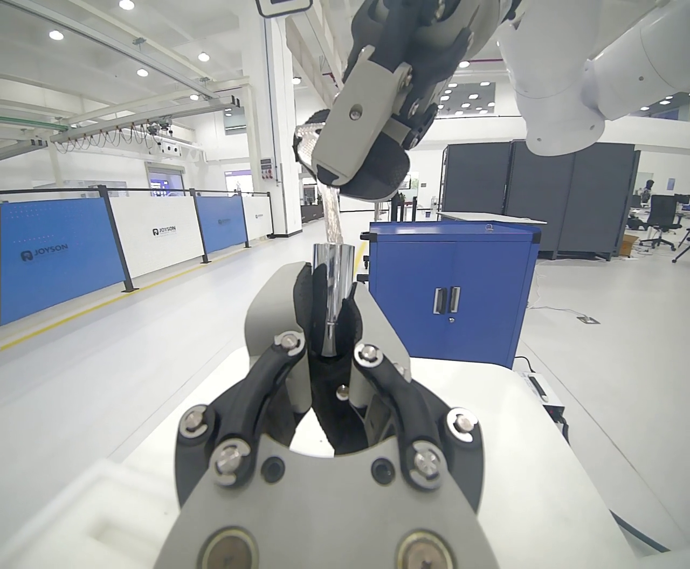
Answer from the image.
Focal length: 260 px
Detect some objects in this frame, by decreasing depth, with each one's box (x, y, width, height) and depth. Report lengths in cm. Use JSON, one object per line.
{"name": "white barrier panel", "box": [242, 194, 31, 47], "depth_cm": 573.3}
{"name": "blue barrier panel", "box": [196, 195, 51, 58], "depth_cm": 463.2}
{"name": "dark gray cabinet", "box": [440, 142, 70, 72], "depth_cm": 340.0}
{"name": "white barrier panel", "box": [111, 196, 92, 81], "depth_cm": 331.7}
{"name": "dark gray cabinet", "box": [558, 143, 79, 111], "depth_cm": 299.7}
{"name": "blue metal cabinet", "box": [369, 221, 171, 146], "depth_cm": 101.0}

